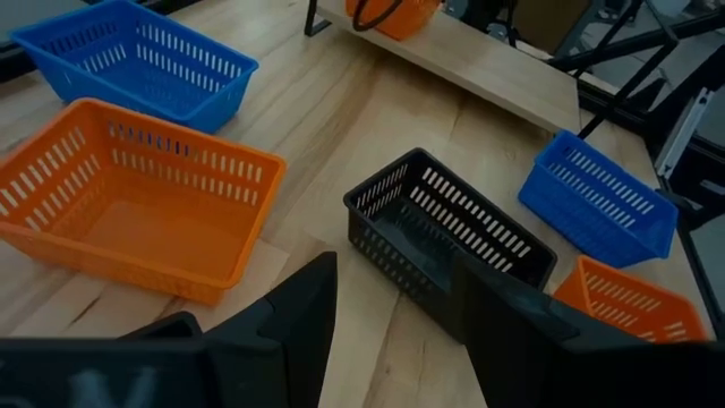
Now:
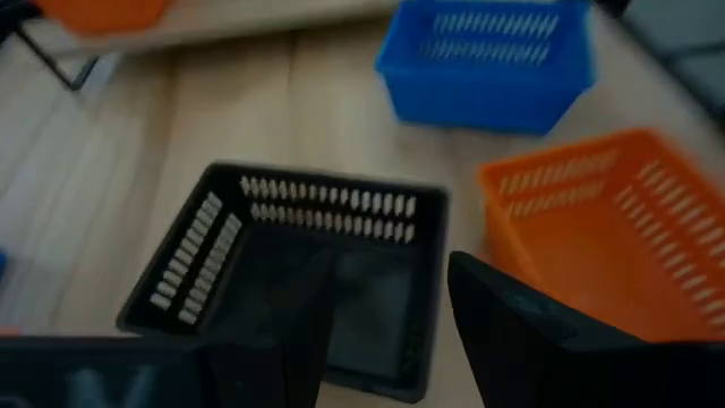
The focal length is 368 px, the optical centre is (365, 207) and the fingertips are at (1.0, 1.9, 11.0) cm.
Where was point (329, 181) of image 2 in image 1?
[485, 205]
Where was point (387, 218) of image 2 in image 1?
[500, 250]
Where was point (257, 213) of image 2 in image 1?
[414, 194]
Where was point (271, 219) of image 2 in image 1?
[421, 204]
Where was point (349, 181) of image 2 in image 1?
[499, 214]
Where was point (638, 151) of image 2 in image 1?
[674, 311]
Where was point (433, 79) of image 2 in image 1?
[564, 190]
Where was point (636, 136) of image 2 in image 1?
[679, 300]
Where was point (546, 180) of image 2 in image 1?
[608, 292]
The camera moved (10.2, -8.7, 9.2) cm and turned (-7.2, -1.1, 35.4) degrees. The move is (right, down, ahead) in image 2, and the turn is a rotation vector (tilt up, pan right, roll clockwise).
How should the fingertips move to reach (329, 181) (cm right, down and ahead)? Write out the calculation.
In image 1: (485, 205)
Lens distortion: small
Without the rotation = (485, 205) rotated by (7.2, 1.1, -35.4) degrees = (457, 88)
Shift in x = 457 − 329 = 128 px
Pixels from centre = 457 − 365 = 92 px
Depth = (focal length × move right − pixels from centre × move ahead) / shift = (368 × 10.2 − 92 × 9.2) / 128 = (3753.6 − 846.4) / 128 = 2907.2 / 128 = 22.7 cm
Right of the camera = (x − centre x) × depth / focal length = (329 − 365) × 22.7 / 368 = -2.2 cm
Down from the camera = (y − centre y) × depth / focal length = (181 − 207) × 22.7 / 368 = -1.6 cm
From the fingertips = (right, down, depth) − fingertips = (-2.2, -1.6, 22.7) − (1.0, 1.9, 11.0) = (-3.2, -3.5, 11.7) cm
Is that point where the fingertips would close? no
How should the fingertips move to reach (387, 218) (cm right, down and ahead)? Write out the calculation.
In image 1: (500, 250)
Lens distortion: small
Without the rotation = (500, 250) rotated by (7.2, 1.1, -35.4) degrees = (495, 117)
Shift in x = 495 − 387 = 108 px
Pixels from centre = 495 − 365 = 130 px
Depth = (focal length × move right − pixels from centre × move ahead) / shift = (368 × 10.2 − 130 × 9.2) / 108 = (3753.6 − 1196) / 108 = 2557.6 / 108 = 23.7 cm
Right of the camera = (x − centre x) × depth / focal length = (387 − 365) × 23.7 / 368 = 1.4 cm
Down from the camera = (y − centre y) × depth / focal length = (218 − 207) × 23.7 / 368 = 0.7 cm
From the fingertips = (right, down, depth) − fingertips = (1.4, 0.7, 23.7) − (1.0, 1.9, 11.0) = (0.4, -1.2, 12.7) cm
Is that point where the fingertips would close? no
